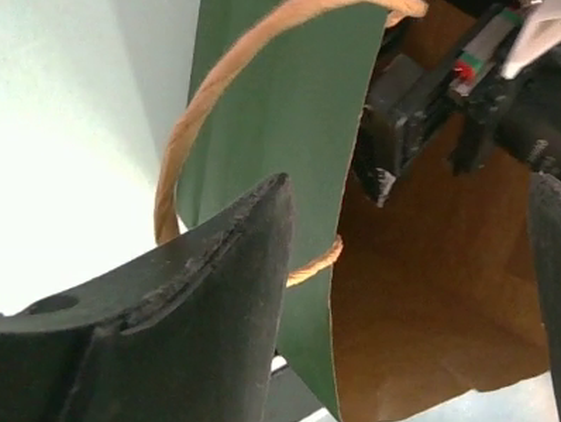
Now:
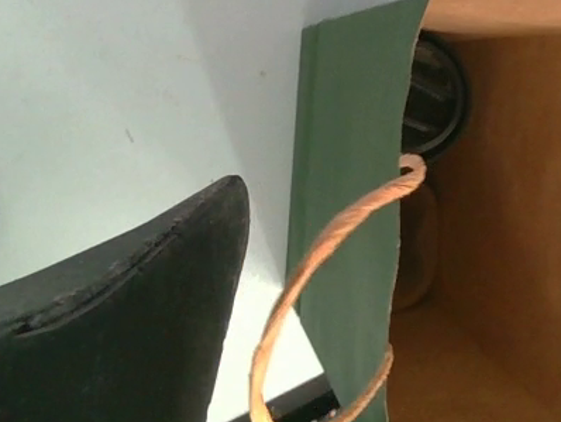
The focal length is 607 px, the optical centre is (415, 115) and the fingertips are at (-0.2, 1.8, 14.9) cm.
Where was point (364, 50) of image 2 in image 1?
out of view
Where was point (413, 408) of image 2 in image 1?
[353, 318]
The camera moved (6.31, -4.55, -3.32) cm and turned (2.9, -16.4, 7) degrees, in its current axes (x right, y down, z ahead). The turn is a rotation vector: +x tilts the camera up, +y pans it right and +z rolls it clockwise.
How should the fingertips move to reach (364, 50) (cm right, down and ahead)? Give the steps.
In image 1: out of view, so can't triangulate
Depth by eye ≈ 30.5 cm
Right of the camera = (x - centre x) · depth / focal length = (364 - 415) · 30.5 / 607 = -2.6 cm
Down from the camera = (y - centre y) · depth / focal length = (50 - 115) · 30.5 / 607 = -3.3 cm
From the fingertips = (right, down, depth) - fingertips = (-2.6, -3.3, 30.5) - (-0.2, 1.8, 14.9) = (-2.4, -5.1, 15.6) cm
Would closing now pinch that exact spot? no
